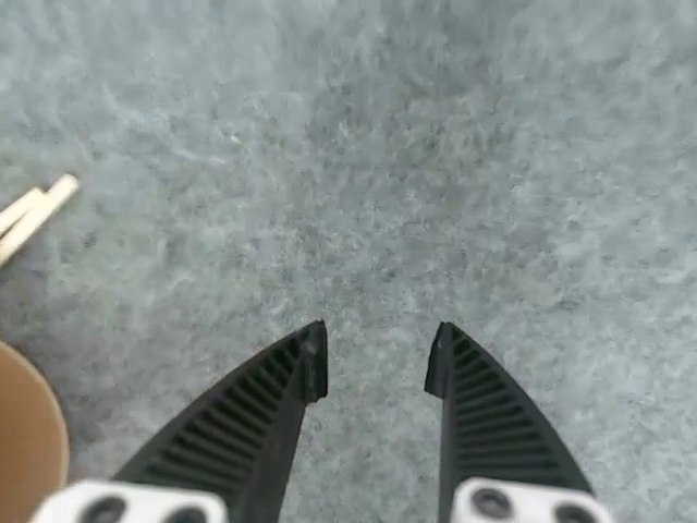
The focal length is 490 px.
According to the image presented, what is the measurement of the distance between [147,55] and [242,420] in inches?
4.86

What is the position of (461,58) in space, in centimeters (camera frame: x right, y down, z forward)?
(3.7, -6.3, 15.6)

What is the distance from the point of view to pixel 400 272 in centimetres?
16.9

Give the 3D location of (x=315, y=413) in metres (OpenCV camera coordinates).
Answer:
(-0.010, 0.056, 0.178)

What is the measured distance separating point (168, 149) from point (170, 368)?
0.077 metres

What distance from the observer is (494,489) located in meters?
0.074

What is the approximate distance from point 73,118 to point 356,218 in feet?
0.326

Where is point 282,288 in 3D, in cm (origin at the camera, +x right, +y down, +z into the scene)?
(-2.1, 1.0, 17.1)

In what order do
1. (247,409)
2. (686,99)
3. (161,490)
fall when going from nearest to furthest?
1. (161,490)
2. (247,409)
3. (686,99)

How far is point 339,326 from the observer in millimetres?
173

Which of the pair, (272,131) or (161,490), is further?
(272,131)

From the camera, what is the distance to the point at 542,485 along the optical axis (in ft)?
0.258

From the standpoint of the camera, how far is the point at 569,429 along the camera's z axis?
17.6 centimetres

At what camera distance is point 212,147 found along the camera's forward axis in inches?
6.44

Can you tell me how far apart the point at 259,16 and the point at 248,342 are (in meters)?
0.108

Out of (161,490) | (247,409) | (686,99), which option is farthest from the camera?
(686,99)

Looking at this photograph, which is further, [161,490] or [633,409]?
[633,409]

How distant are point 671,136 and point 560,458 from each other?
12.3 cm

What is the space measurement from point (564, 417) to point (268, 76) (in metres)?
0.155

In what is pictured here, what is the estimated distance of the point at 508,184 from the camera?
0.162m

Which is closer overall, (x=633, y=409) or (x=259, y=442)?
(x=259, y=442)

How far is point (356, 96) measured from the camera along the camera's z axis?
6.27 inches

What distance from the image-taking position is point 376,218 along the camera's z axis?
16.6 centimetres
